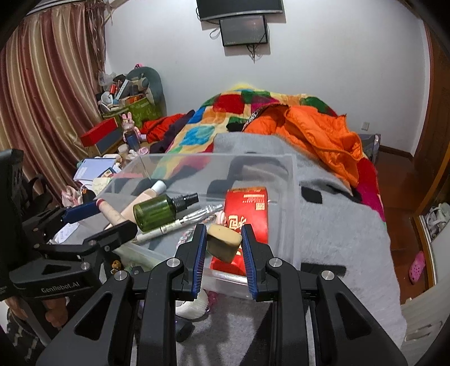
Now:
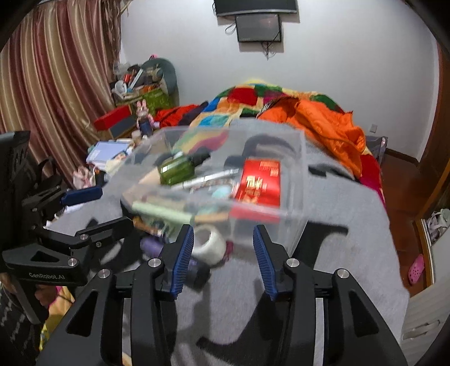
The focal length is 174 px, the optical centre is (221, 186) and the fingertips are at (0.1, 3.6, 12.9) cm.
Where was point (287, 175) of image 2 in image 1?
[277, 203]
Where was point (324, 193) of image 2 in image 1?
[320, 224]
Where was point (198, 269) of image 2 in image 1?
[181, 327]
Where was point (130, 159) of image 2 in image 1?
[110, 187]
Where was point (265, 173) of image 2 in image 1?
[250, 206]
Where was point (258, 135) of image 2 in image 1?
[245, 154]
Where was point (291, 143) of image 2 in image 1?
[281, 161]
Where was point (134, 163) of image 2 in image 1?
[114, 192]
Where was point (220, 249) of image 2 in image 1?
[201, 306]
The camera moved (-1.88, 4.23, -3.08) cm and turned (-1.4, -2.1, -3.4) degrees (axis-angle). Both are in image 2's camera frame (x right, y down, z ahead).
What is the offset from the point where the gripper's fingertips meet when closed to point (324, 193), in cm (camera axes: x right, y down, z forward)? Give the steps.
Match in image 1: (320, 224)
Lens distortion: too large to triangulate
Depth ≈ 22.5 cm
Right of the camera ≈ 15.3 cm
Down from the camera ≈ 1.0 cm
From the fingertips = (right, down, depth) − fingertips = (15.3, 1.0, 22.5) − (0.1, 3.6, 12.9) = (15.2, -2.6, 9.6) cm
Between the fingers? no
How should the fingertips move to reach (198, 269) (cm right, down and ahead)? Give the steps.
Match in image 1: (181, 327)
Lens distortion: too large to triangulate
Depth ≈ 14.8 cm
Right of the camera ≈ -2.1 cm
Down from the camera ≈ 7.7 cm
From the fingertips = (right, down, depth) − fingertips = (-2.1, 7.7, 14.8) − (0.1, 3.6, 12.9) = (-2.2, 4.1, 1.9) cm
Between the fingers? no
